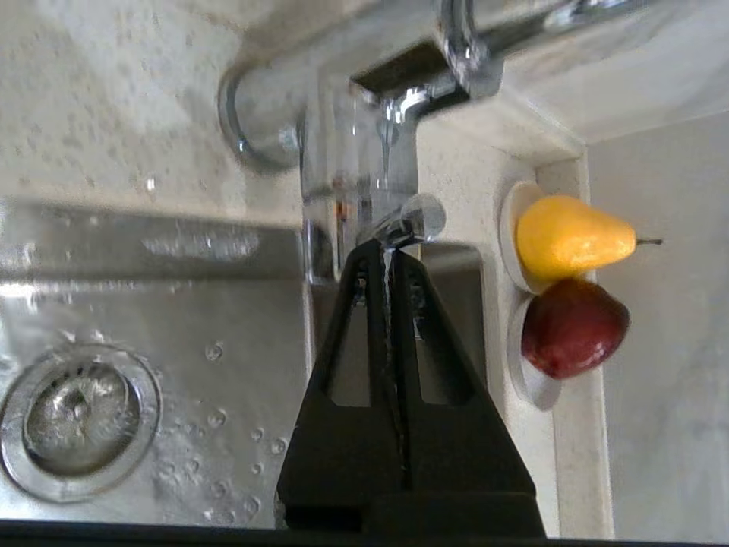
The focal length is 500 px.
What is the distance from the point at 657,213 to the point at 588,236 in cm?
7.3

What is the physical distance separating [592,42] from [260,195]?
0.209 meters

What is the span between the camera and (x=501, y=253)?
0.462m

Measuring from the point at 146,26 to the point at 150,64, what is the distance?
1.5 centimetres

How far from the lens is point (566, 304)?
0.434m

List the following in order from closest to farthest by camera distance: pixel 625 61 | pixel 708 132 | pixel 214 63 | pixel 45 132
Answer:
1. pixel 45 132
2. pixel 214 63
3. pixel 625 61
4. pixel 708 132

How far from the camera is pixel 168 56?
0.214 meters

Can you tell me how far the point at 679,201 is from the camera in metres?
0.448

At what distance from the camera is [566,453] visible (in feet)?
1.611

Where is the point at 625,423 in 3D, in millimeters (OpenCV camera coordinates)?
(242, 139, 471)

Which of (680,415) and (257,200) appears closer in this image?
(257,200)

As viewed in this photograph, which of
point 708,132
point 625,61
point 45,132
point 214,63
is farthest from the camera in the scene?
point 708,132

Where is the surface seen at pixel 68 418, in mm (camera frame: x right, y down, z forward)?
(-225, 111, 362)

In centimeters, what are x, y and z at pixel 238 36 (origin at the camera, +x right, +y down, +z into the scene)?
(-5.9, -11.2, 23.3)

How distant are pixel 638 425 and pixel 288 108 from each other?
43.4cm

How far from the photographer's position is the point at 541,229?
0.450m

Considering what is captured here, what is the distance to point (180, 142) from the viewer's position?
0.712ft

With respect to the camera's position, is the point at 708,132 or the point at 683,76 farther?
the point at 708,132

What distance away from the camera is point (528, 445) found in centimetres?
46.5

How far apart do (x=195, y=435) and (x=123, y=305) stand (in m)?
0.138

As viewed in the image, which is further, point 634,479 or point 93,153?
point 634,479

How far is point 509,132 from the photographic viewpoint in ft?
1.345

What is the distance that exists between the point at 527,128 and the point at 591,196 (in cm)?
13.1
